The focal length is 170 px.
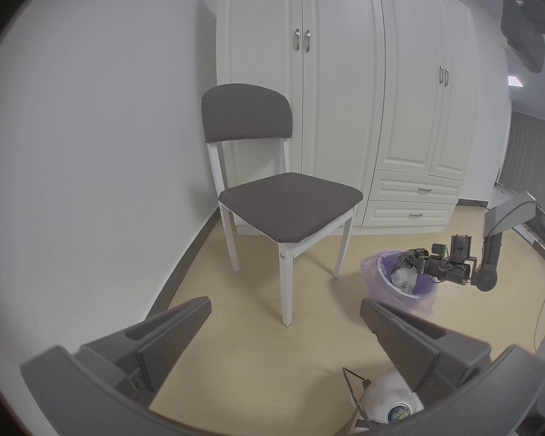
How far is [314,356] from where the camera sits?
444 millimetres

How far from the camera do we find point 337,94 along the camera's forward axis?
615mm

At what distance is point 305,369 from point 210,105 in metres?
0.898

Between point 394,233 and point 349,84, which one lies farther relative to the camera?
point 394,233

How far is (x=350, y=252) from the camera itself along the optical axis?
2.895 feet

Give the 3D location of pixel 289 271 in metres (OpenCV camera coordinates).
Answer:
(0.044, 0.136, 0.410)

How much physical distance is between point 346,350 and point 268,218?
53.3cm

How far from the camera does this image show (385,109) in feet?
2.003

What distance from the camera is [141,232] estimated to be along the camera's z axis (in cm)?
53.6

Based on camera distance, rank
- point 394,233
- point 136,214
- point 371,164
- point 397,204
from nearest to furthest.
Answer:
point 136,214, point 371,164, point 397,204, point 394,233

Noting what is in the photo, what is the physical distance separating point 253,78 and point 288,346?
1099mm

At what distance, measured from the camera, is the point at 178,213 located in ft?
2.554

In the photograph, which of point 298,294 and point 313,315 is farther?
point 298,294

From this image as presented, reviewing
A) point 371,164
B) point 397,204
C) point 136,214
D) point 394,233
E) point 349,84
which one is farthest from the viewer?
point 394,233

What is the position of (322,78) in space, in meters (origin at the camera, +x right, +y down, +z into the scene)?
(0.213, -0.633, 0.586)

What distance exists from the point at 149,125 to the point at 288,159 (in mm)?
626

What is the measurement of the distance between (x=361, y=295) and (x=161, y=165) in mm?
1052

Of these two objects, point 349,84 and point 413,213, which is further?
point 413,213

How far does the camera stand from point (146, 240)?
0.563m

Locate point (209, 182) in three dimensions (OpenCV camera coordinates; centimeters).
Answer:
(-44.1, -24.6, 111.1)

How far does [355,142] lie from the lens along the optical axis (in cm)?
71.9

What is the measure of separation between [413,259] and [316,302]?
41.2cm

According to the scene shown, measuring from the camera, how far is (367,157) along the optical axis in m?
0.748
